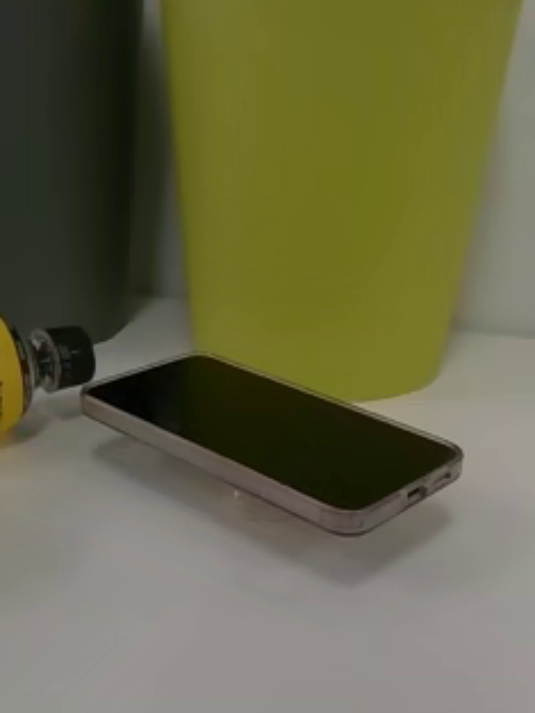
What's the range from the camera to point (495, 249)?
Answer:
63.9 cm
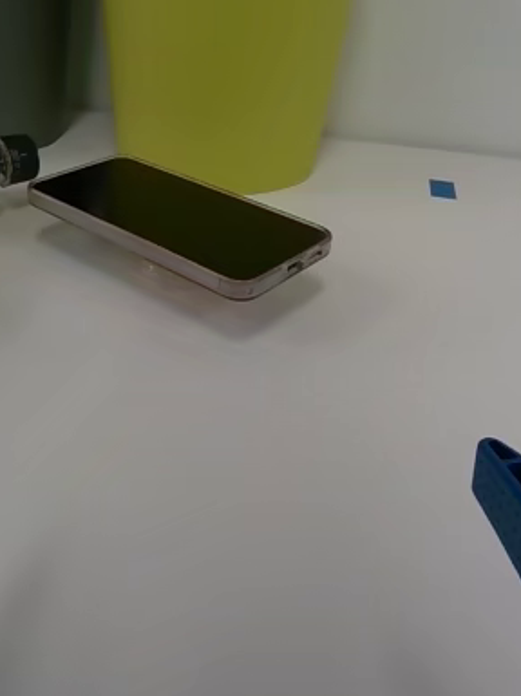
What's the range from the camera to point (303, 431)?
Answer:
29.8 cm
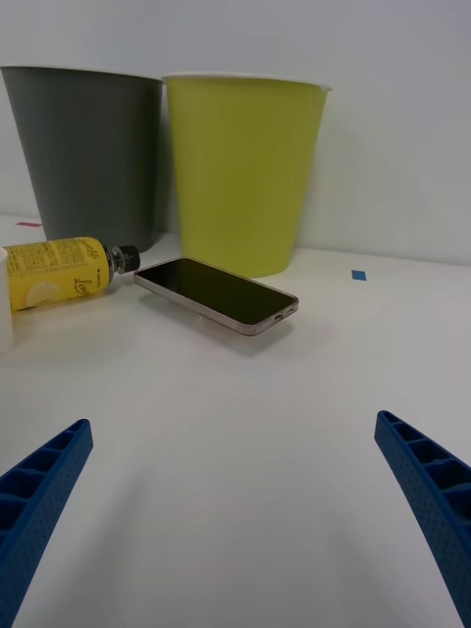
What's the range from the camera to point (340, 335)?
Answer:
39.3 cm
